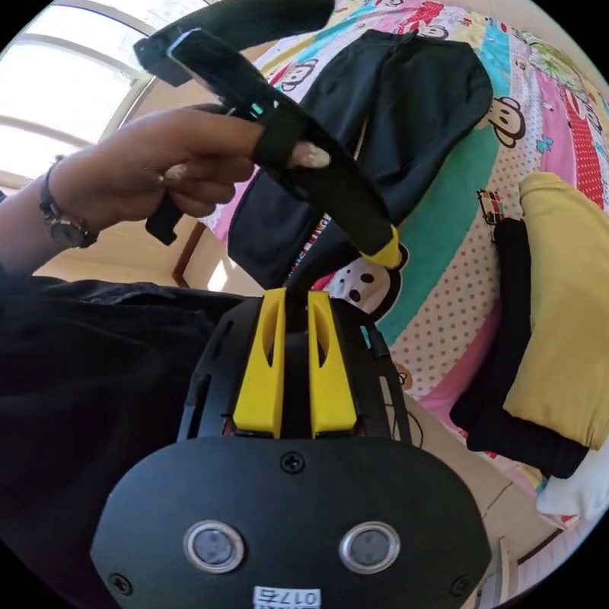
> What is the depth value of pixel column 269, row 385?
about 7.0 centimeters
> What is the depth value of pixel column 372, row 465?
about 4.4 centimeters
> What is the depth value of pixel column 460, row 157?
about 26.1 centimeters
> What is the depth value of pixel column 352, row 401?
about 6.6 centimeters
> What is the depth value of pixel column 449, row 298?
about 27.4 centimeters
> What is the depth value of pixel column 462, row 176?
about 26.3 centimeters
